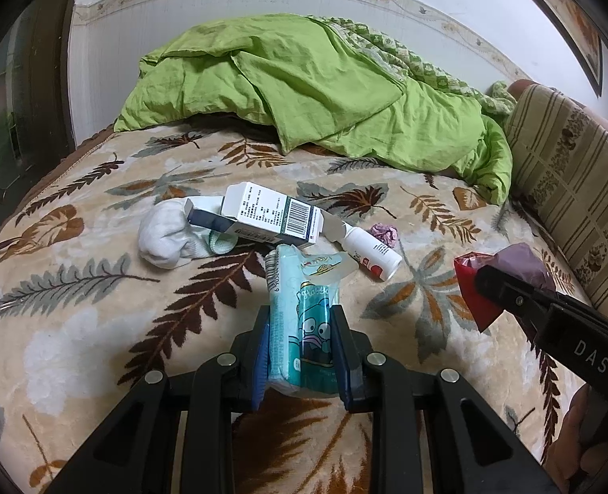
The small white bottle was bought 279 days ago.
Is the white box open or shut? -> Open
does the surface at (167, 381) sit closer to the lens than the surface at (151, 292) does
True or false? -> true
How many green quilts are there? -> One
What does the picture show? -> A black gripper reaches toward a teal cartoon-printed pack on a leaf-patterned bed cover, with an open box, a small white bottle, a white cloth and a bunched green quilt behind it.
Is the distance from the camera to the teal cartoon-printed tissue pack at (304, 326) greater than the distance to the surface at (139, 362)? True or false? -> false
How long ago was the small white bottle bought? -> The small white bottle was bought 279 days ago.
